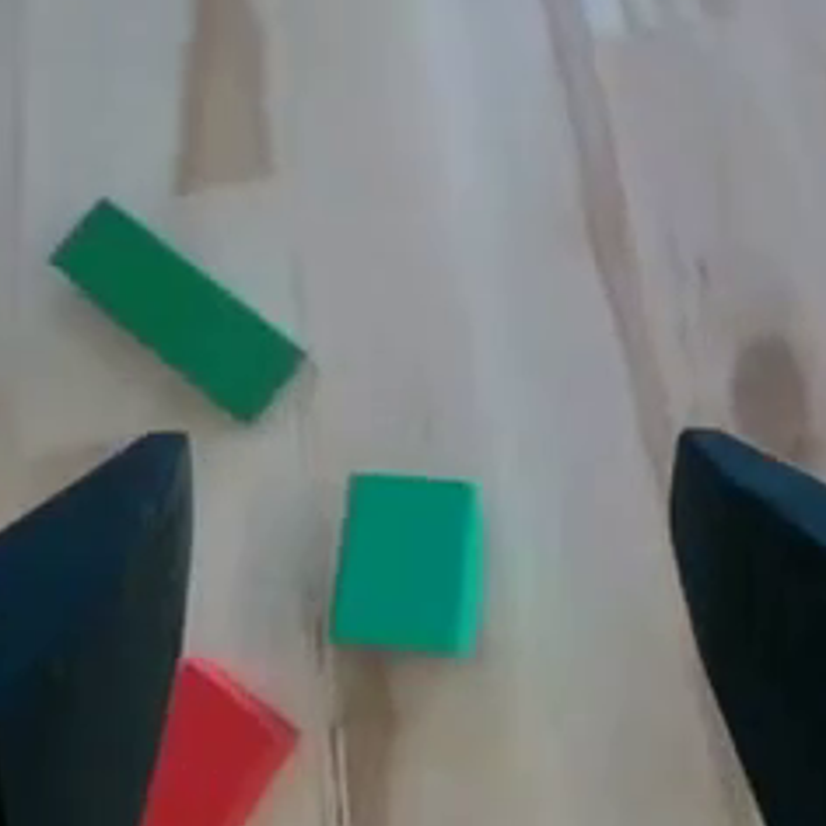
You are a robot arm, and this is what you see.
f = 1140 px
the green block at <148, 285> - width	2.4 cm
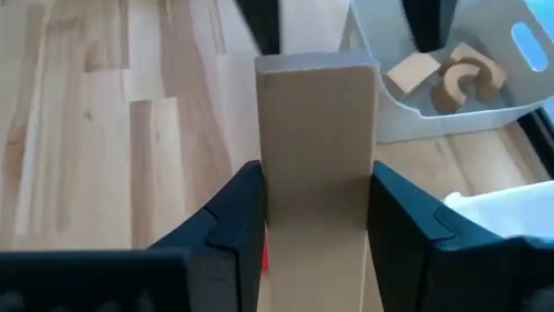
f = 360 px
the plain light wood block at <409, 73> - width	2.9 cm
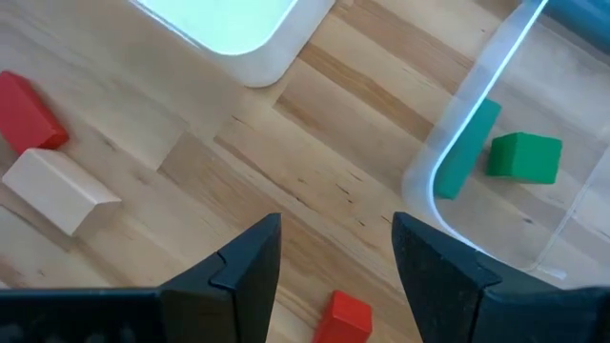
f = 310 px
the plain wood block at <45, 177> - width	4.0 cm
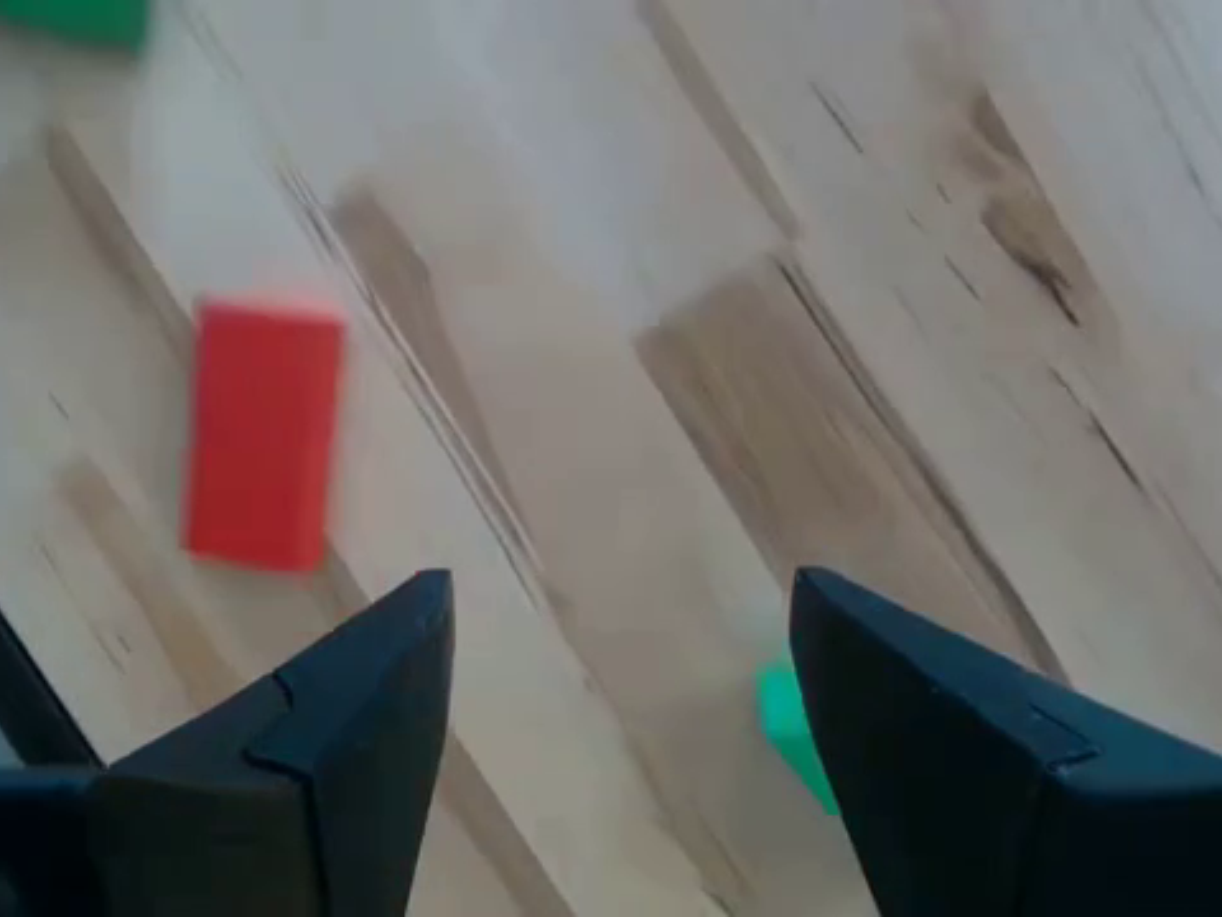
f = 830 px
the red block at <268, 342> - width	3.2 cm
